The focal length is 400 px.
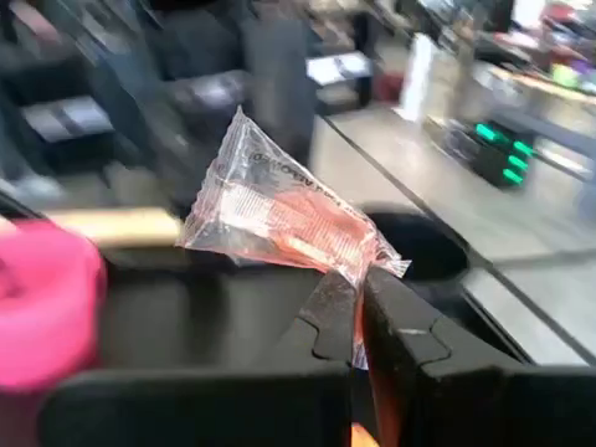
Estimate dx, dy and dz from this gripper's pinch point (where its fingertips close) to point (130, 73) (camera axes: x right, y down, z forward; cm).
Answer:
(-10.4, -9.8, 11.0)

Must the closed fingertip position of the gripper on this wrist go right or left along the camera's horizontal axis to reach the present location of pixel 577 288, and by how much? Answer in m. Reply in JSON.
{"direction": "right", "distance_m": 1.506}

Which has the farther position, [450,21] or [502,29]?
[450,21]

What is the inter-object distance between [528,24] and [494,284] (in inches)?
115.57

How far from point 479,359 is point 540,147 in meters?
3.961

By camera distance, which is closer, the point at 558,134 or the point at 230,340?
the point at 230,340

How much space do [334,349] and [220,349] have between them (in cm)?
45.0

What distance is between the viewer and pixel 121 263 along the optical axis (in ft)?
1.885

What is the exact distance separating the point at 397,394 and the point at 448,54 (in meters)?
4.796

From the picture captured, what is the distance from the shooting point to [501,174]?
10.569ft

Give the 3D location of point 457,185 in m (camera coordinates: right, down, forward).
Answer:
(1.292, -0.308, 3.206)

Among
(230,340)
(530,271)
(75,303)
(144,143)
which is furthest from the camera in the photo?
(530,271)

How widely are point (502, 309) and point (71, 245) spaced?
193.0 centimetres

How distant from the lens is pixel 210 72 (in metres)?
0.218

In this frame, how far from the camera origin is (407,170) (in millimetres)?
3384

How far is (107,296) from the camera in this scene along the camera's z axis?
0.541 meters

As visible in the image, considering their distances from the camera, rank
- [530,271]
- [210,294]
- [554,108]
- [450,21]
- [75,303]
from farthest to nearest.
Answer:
[450,21]
[554,108]
[530,271]
[210,294]
[75,303]

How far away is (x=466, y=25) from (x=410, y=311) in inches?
172.94

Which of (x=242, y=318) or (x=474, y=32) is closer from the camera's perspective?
(x=242, y=318)

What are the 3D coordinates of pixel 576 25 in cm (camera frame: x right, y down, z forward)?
(251.0, -178.3, 348.3)

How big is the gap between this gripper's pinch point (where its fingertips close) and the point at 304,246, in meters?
0.020

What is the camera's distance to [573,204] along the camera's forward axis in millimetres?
3045

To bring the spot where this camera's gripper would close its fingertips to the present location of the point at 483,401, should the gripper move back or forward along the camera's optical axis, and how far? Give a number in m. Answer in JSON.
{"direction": "back", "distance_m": 0.069}

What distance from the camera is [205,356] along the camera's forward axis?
470mm

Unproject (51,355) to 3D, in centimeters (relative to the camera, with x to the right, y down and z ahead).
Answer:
(-24.8, 13.3, 41.2)

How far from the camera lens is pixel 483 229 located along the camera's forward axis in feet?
8.553

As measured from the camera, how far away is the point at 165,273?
0.593m
